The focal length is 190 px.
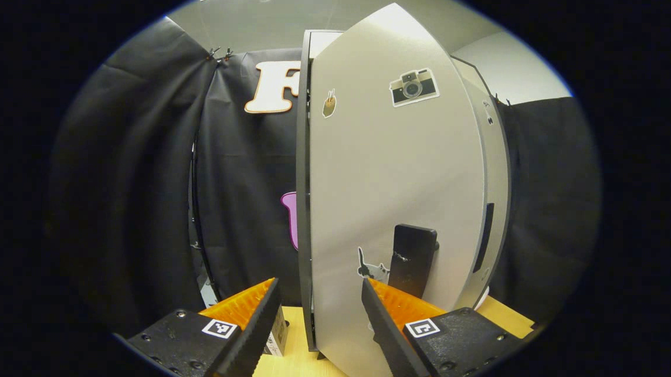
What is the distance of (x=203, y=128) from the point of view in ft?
1.799

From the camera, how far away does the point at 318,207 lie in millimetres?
289

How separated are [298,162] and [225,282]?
2.237 feet

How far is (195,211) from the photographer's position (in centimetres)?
54.8

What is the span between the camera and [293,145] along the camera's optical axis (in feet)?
2.132

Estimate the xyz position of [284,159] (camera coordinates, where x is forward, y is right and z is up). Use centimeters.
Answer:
(65.1, -18.1, 11.9)

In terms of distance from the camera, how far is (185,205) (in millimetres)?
496

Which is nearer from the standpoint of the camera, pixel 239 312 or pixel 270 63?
pixel 239 312

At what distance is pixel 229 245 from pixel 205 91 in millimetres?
724

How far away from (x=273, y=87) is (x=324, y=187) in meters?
0.602

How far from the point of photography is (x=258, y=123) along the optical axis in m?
0.626

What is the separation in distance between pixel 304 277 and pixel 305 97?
1.241ft

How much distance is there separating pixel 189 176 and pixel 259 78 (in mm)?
522

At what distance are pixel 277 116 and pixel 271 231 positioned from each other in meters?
0.495

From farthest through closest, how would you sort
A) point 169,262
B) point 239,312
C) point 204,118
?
1. point 204,118
2. point 169,262
3. point 239,312

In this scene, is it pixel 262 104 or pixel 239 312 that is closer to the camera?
pixel 239 312

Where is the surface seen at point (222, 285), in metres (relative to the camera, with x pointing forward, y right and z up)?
(0.578, -0.466, -0.455)

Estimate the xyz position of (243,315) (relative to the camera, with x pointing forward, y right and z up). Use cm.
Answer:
(6.6, -4.6, -7.4)

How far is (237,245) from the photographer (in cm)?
63.1

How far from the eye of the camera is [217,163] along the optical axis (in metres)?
0.594

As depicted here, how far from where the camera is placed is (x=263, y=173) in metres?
0.646

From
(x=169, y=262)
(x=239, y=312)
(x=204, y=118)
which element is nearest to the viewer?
(x=239, y=312)

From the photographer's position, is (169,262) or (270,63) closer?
(169,262)
